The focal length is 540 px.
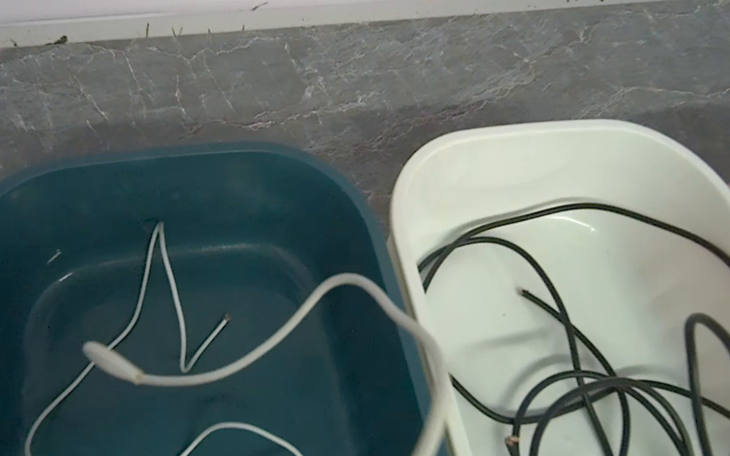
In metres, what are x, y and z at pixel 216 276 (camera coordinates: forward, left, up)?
(0.255, 0.072, -0.022)

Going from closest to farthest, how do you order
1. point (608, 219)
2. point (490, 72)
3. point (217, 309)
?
point (217, 309) < point (608, 219) < point (490, 72)

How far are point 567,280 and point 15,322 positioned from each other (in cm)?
26.8

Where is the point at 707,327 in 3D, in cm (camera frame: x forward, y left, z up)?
(28.0, -15.5, -4.3)

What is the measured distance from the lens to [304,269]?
0.263m

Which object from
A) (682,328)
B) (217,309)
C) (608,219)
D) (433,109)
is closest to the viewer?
(217,309)

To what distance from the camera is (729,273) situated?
10.67 inches

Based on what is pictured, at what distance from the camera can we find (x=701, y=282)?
0.282 m

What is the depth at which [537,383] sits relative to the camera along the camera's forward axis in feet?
0.875

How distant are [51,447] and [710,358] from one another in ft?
0.965

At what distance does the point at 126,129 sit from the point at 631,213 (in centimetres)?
26.6

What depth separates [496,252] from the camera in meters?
0.301

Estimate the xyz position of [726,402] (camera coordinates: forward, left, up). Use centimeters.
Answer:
(27.3, -15.9, -7.3)

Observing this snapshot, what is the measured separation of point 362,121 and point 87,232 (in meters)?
0.171

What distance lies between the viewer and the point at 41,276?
0.722 feet

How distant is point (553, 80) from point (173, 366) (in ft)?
0.972

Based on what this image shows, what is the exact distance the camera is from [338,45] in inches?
13.96

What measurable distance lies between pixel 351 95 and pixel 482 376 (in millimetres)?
169

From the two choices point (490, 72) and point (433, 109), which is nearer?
point (433, 109)

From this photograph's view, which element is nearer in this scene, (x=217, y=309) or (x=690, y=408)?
(x=217, y=309)

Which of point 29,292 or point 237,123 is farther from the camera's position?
point 237,123

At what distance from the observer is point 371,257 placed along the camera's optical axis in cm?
21.5

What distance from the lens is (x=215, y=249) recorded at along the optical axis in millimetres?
257
